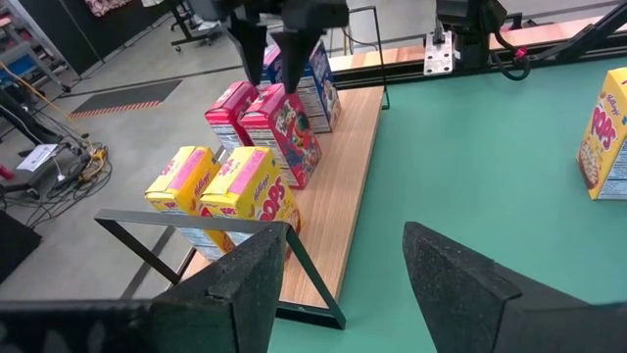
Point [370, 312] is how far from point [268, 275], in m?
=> 0.288 m
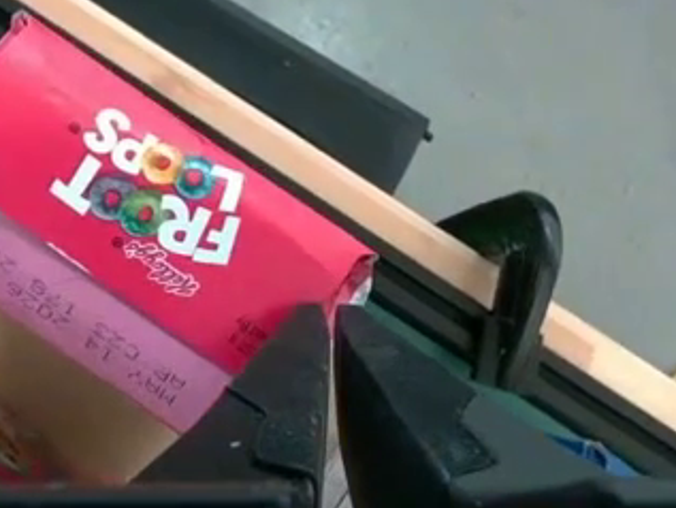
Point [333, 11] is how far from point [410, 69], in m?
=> 0.168 m
